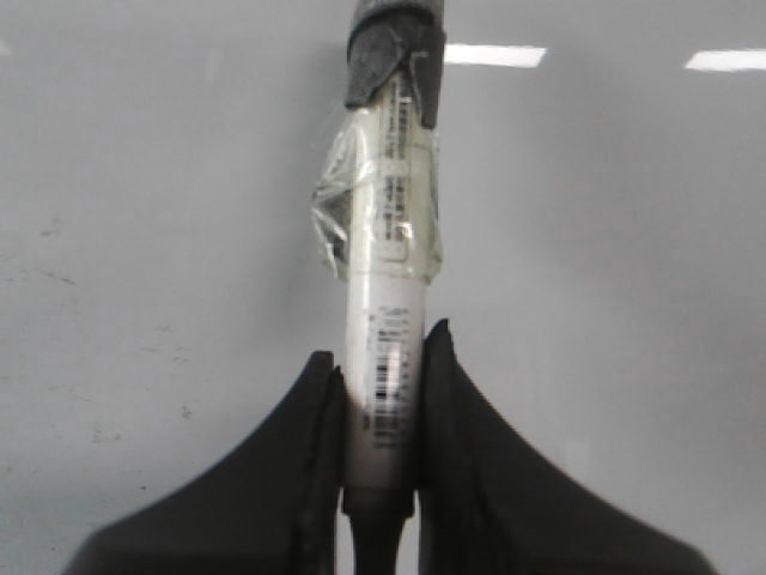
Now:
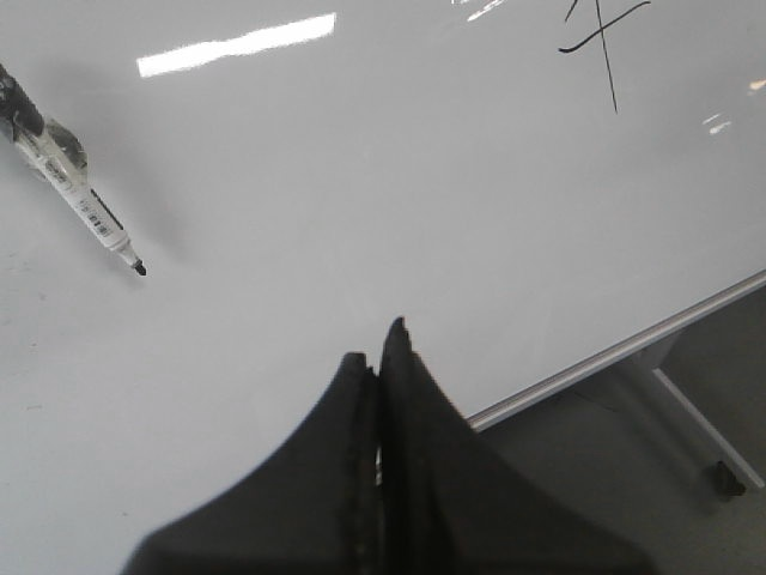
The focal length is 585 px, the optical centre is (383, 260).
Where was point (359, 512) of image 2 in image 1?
on the gripper
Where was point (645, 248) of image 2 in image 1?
out of view
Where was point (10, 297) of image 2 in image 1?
[159, 392]
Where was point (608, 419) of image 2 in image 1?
out of view
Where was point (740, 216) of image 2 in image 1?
out of view
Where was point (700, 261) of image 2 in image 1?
out of view
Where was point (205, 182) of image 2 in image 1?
[549, 295]
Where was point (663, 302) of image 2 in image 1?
out of view
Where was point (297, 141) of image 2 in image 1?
[737, 270]
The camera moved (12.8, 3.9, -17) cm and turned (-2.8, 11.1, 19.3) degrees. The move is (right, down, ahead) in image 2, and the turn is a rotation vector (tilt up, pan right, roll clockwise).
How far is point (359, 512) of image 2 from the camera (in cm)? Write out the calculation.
In image 1: it moves with the camera, so can't triangulate
Depth ~ 6.6 cm
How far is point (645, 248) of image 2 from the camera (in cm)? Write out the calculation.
In image 1: out of view, so can't triangulate
Depth ~ 53.7 cm
